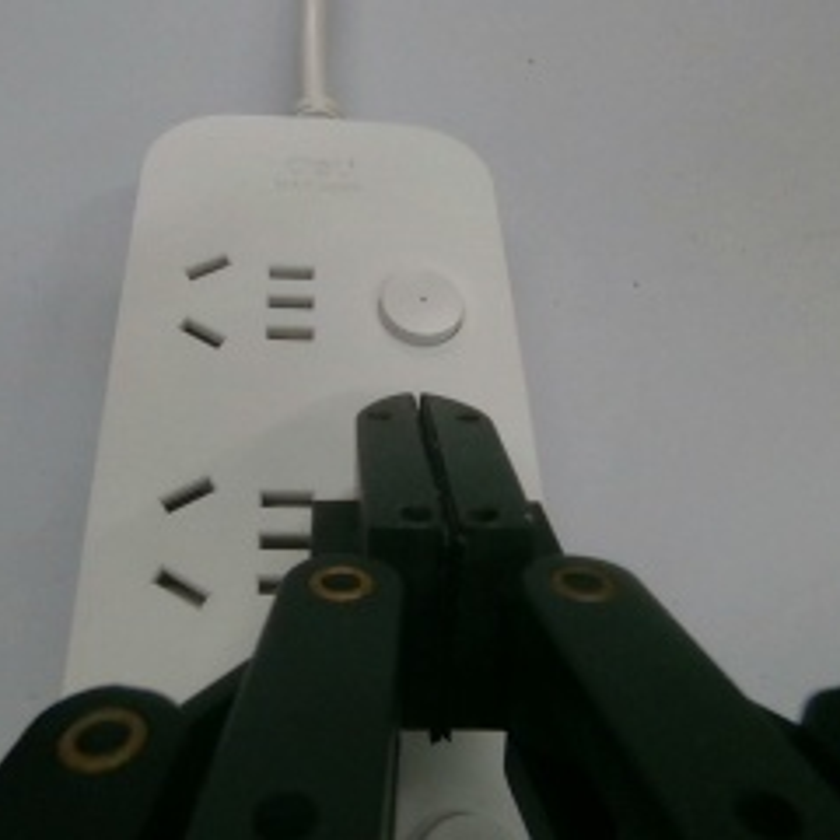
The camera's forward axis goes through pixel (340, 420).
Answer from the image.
Relative to the camera, what is the 3D location of the power strip? Give three values in cm along the axes x right, y down, z forward.
=> [-0.4, -2.3, 13.0]
Estimate the camera-relative 3D coordinates of the round button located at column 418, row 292. Units: cm. Axes: x right, y down, z forward.
=> [1.3, -2.2, 12.9]
